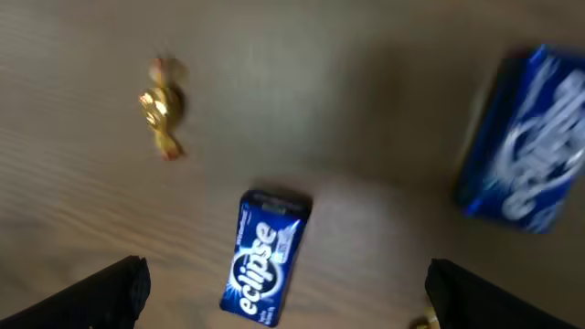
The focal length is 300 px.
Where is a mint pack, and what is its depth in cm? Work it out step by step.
Position in the image: (266, 259)
Edges: (235, 245), (294, 262)
Size in pixels = √((294 − 235)² + (262 − 245)²) = 61 px
Physical size ≈ 3.5 cm
Depth = focal length × physical size / size in pixels = 300 × 3.5 / 61 = 17.2 cm
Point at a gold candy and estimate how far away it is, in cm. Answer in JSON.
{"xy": [163, 110], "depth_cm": 17.0}
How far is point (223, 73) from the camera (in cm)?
16.9
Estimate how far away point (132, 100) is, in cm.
18.4
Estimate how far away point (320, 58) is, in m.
0.158
